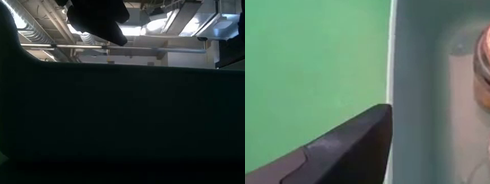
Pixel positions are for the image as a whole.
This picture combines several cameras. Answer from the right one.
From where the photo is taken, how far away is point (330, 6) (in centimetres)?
27.2

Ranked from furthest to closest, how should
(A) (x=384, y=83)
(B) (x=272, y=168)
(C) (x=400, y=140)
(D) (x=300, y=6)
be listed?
(D) (x=300, y=6)
(A) (x=384, y=83)
(C) (x=400, y=140)
(B) (x=272, y=168)

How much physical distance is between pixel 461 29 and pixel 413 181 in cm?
11.1

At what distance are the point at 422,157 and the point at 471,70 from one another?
0.069 metres

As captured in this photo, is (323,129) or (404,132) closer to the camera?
(404,132)

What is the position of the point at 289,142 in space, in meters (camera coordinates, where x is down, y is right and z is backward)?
(0.031, -0.046, -0.244)

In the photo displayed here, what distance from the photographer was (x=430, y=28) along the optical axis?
22.5cm

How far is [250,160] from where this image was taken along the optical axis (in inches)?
9.71

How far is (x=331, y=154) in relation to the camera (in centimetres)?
8.0

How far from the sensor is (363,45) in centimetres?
25.5

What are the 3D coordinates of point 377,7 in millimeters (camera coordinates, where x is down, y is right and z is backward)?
(-61, 8, -262)

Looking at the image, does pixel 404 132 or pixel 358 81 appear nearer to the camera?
pixel 404 132

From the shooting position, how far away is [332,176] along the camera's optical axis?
2.91 inches

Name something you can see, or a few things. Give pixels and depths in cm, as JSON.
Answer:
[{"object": "blue tray", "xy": [416, 81], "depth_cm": 19.5}]

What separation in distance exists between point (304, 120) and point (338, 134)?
0.161 m

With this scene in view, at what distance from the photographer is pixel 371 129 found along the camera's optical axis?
0.299ft

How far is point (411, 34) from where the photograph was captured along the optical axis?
19.1 cm

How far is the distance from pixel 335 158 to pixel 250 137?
18.7 cm
